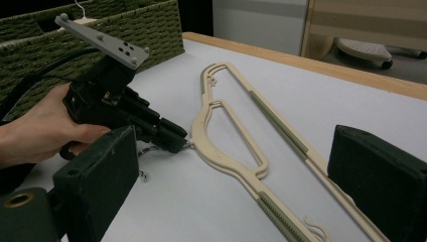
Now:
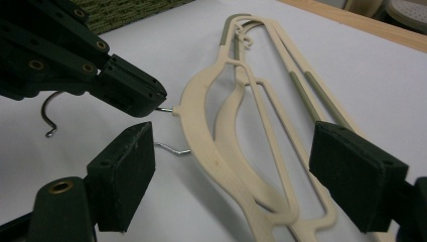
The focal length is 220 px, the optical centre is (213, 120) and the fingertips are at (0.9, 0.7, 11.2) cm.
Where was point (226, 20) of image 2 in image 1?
[200, 74]
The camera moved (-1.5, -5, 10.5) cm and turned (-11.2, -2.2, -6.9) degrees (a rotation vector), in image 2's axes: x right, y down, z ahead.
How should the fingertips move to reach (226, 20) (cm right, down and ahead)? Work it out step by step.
Match in image 1: (200, 74)
Lens distortion: small, but the parallax is too slight for a reliable depth
Estimated depth ≈ 31.0 cm
Right of the camera = (x - centre x) · depth / focal length = (226 - 213) · 31.0 / 220 = 1.8 cm
Down from the camera = (y - centre y) · depth / focal length = (20 - 120) · 31.0 / 220 = -14.1 cm
Offset = (right, down, depth) - fingertips = (1.8, -14.1, 31.0) - (0.9, 0.7, 11.2) = (0.9, -14.8, 19.8) cm
Between the fingers? no
